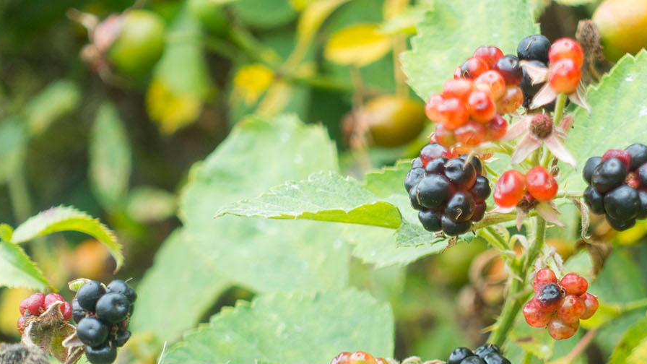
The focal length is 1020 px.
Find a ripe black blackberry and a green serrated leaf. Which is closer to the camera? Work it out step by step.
Ripe black blackberry: at (447, 190), depth ≈ 15.5 cm
Green serrated leaf: at (288, 331), depth ≈ 21.2 cm
Depths: 15.5 < 21.2
Answer: ripe black blackberry
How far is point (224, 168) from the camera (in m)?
0.253
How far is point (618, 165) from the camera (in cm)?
15.6
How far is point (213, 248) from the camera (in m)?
0.245
